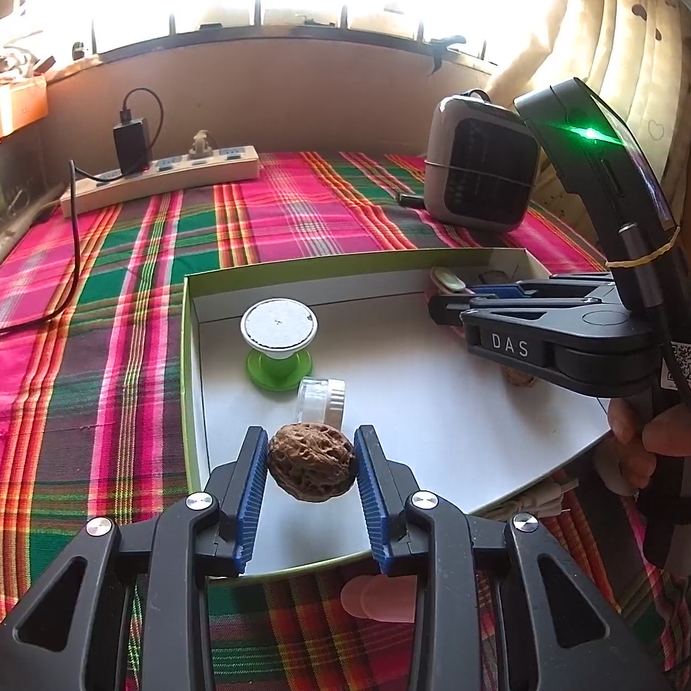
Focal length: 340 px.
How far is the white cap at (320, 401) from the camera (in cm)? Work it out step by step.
Actual span ≈ 1.8 cm
Endpoints: (297, 399), (343, 404)
Span in the image = √((343 − 297)² + (404 − 399)²) = 46 px
Distance = focal length × actual span / span in the image = 340 × 1.8 / 46 = 13.3 cm
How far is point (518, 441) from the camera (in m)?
0.146
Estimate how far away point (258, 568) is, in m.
0.108
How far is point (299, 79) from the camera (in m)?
0.416
